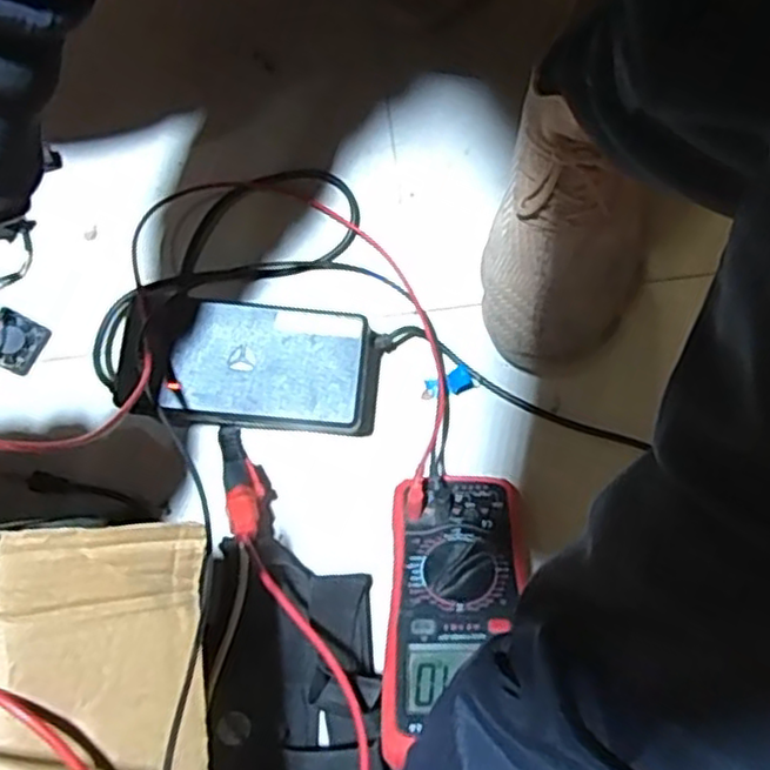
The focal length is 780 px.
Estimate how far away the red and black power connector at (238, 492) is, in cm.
55.0
